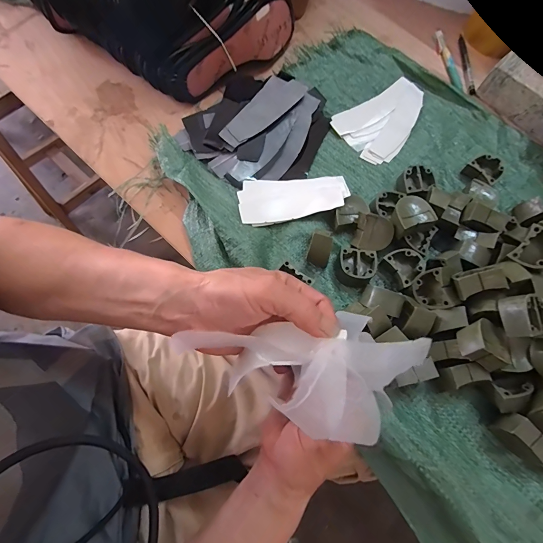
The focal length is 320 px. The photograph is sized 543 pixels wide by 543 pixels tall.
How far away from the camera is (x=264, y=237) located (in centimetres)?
40.5

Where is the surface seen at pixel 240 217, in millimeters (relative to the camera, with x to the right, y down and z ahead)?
(-38, -67, 395)

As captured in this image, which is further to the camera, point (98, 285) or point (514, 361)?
point (514, 361)

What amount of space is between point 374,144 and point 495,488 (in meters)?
0.430

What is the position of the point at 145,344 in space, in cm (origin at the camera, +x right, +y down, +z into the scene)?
(-17.5, 10.2, 44.9)

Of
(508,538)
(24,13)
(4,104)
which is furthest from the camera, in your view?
(4,104)

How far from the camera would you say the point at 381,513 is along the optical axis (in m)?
0.927

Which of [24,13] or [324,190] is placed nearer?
[324,190]

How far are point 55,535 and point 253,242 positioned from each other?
0.326 metres

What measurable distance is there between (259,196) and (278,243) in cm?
6.5

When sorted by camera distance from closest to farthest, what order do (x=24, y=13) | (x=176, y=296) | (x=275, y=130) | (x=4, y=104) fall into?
(x=176, y=296), (x=275, y=130), (x=24, y=13), (x=4, y=104)

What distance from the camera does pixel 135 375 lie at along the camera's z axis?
16.37 inches

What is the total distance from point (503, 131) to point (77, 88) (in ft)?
2.087

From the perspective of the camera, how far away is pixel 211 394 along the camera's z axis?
401 mm

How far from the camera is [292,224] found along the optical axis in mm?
418

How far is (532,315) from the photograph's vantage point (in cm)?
31.6

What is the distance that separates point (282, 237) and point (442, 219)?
19.8 cm

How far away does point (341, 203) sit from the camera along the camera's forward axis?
1.318ft

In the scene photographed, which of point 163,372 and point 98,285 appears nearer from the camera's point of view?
point 98,285

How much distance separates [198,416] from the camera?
39.4cm

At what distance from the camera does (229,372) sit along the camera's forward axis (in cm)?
40.7

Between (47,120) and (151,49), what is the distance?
181 millimetres

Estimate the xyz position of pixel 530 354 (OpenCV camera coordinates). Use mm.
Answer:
(265, 85, 330)
